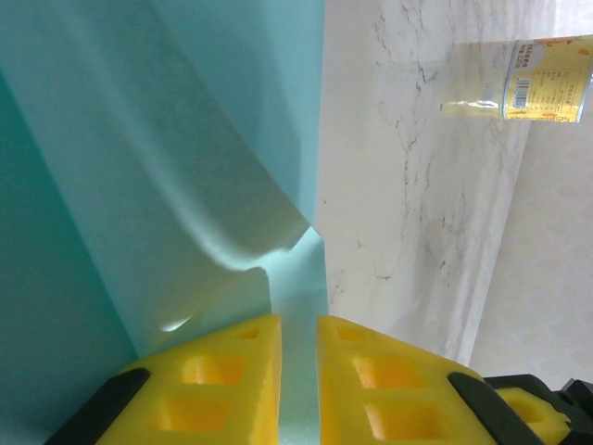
Operator: Estimate how far pixel 366,232 lies from pixel 589,267 in the physical scene.
Robot: 63.3 cm
Operator: Give me the direct distance from pixel 347,96 to pixel 193,47.
Robot: 5.9 cm
Operator: How far into the scene is pixel 193,47, counting from the camera?
Robot: 6.3 cm
Operator: Please compute the straight-line distance between pixel 452,200 and pixel 206,228.
Robot: 22.4 cm
Operator: 27 cm — is pixel 589,267 closer than that to the camera?
Robot: No
Operator: Depth estimate for pixel 347,96, please.
Robot: 11.1 cm
